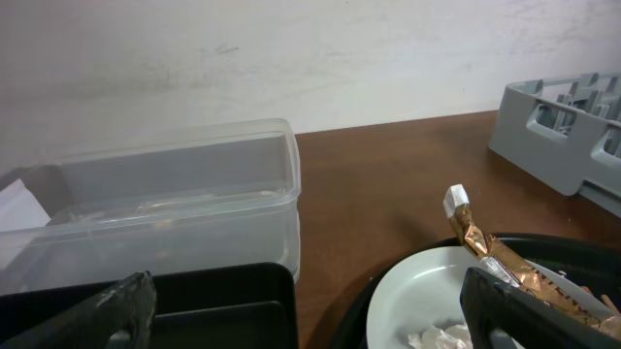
<question>In terms of the image's left and right, which way does the shallow black tray @ x=225, y=305 go to reach the plate @ x=414, y=300?</question>
<answer>right</answer>
<question>Will the fingertips go beyond the shallow black tray @ x=225, y=305 if the gripper is pushed forward 30cm? True or false?</question>
<answer>true</answer>
